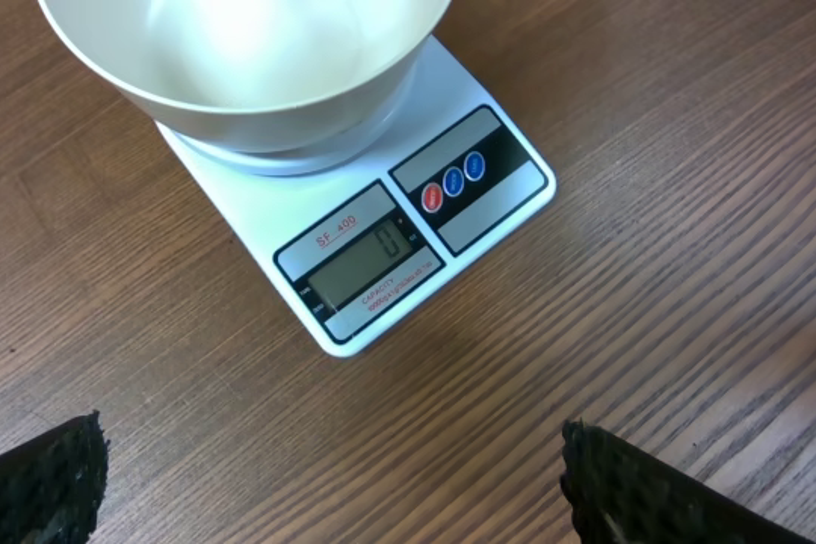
Q1. fingers to the scale located at (366, 213) how far
A1. 16.4 cm

Q2. distance from fingertips to the display located at (383, 247)?
A2. 15.8 cm

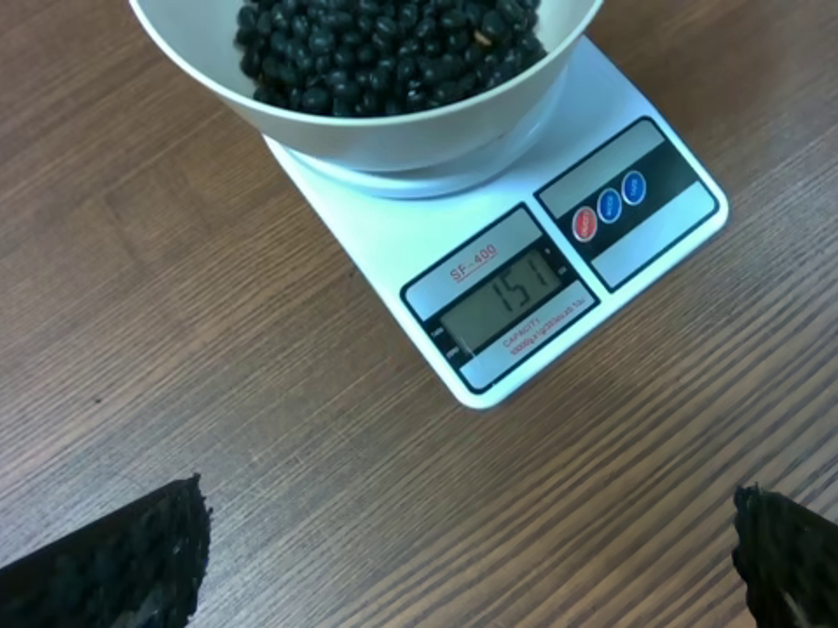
Q3. fingers to the display located at (521, 286) how far
A3. 15.5 cm

Q4. distance from fingertips to the scale located at (508, 243)?
A4. 16.3 cm

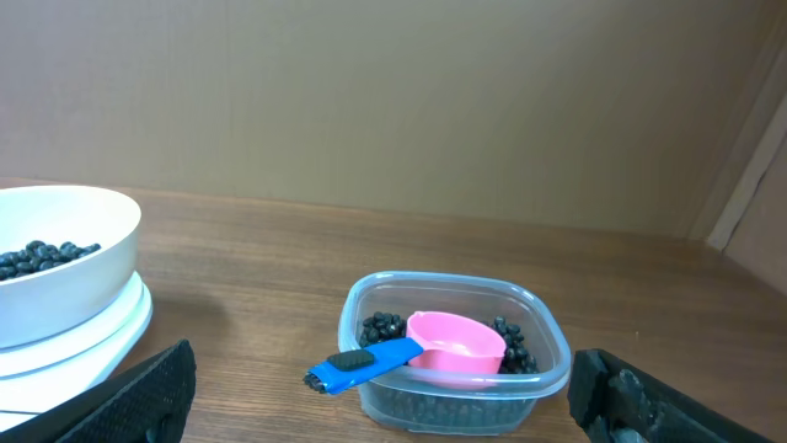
Q5. fingers to the pink scoop located at (440, 336) how far
A5. 24.1 cm

Q6. distance from fingertips to the white bowl located at (86, 215)?
A6. 39.4 cm

